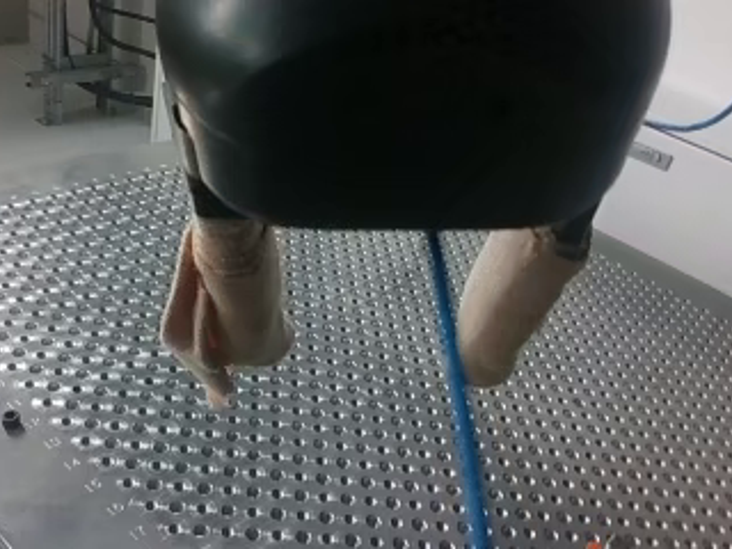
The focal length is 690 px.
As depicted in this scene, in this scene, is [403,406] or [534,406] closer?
[403,406]

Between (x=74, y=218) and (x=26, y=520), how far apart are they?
12.33 inches

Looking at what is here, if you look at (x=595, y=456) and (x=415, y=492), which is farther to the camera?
(x=595, y=456)

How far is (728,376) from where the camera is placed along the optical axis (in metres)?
0.642

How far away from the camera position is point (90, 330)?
1.577ft

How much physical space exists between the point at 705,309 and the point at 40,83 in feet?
6.574

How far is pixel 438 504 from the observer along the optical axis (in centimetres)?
42.9

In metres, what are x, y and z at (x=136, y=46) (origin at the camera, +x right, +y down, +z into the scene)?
(-0.741, -0.733, 2.241)

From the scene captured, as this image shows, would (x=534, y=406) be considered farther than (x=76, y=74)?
No

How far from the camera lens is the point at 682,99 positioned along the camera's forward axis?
1101 millimetres

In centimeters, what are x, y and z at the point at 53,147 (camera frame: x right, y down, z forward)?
(-96.0, -39.0, 211.7)

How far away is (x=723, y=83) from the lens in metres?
1.055

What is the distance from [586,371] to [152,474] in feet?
1.208

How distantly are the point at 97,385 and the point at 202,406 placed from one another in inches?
2.69

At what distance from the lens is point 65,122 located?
7.453 ft

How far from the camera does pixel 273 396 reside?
1.560 feet

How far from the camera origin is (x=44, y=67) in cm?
212.5

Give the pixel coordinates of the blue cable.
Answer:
(454, 378)
